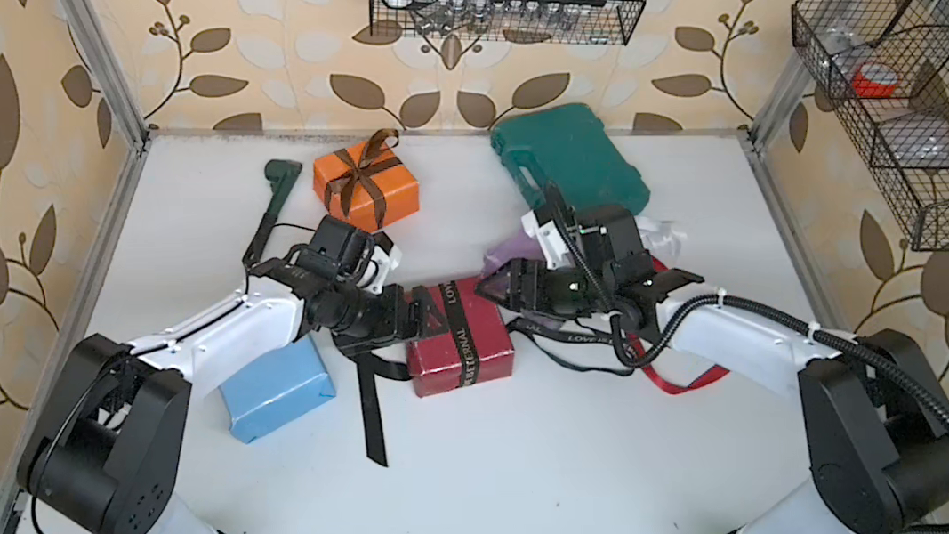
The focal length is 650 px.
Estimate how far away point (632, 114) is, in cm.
123.1
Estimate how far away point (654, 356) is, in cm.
61.6
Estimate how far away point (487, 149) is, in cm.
120.2
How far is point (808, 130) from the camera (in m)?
1.14
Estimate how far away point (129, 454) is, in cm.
44.8
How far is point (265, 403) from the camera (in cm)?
82.8
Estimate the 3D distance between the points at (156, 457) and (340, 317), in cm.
31.2
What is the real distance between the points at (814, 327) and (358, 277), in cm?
44.1
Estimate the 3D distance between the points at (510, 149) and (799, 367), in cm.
69.1
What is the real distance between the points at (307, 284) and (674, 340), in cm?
36.6
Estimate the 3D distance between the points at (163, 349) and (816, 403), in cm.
48.2
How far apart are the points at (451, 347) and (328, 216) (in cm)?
27.2
